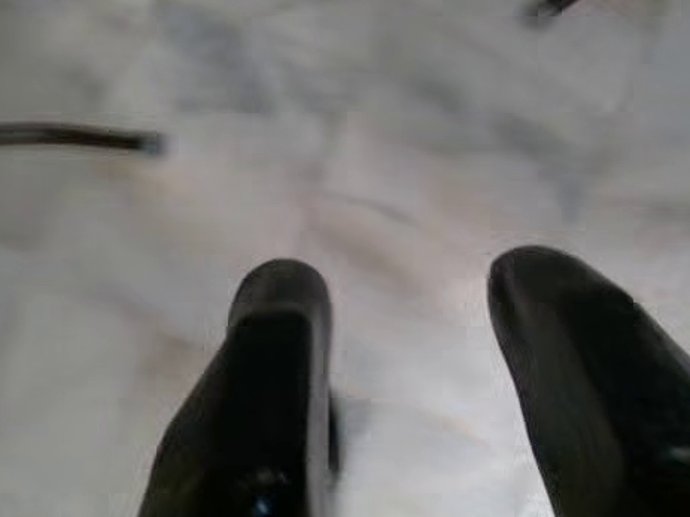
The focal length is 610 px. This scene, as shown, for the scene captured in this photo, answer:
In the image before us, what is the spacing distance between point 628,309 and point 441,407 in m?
0.574

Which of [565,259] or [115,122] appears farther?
[115,122]

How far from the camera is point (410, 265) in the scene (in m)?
0.650

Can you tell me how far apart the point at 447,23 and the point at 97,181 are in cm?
48.3

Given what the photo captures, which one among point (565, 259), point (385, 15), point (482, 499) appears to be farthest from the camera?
point (385, 15)

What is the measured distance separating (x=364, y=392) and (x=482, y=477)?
149 mm

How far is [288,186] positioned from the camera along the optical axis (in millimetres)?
690

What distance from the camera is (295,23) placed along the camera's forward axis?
0.772 meters

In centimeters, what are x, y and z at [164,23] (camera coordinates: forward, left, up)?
(77.2, 23.2, 30.2)

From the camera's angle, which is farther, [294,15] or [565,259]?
[294,15]

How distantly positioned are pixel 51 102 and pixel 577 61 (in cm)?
66.2

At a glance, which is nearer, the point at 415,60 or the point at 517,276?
the point at 517,276

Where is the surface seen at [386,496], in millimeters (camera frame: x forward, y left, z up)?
(611, -42, -247)

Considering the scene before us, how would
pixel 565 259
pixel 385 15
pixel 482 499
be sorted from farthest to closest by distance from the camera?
pixel 385 15 → pixel 482 499 → pixel 565 259

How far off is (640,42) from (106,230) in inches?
27.53

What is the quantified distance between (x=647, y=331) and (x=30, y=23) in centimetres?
89.4

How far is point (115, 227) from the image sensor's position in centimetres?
72.1

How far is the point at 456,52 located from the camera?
0.756 metres

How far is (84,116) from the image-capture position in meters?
0.757

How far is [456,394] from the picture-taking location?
626 millimetres

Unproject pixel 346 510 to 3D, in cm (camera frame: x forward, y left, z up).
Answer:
(61.0, -0.1, -26.1)

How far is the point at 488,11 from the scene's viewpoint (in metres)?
0.769

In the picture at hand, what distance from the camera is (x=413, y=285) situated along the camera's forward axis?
64.5cm
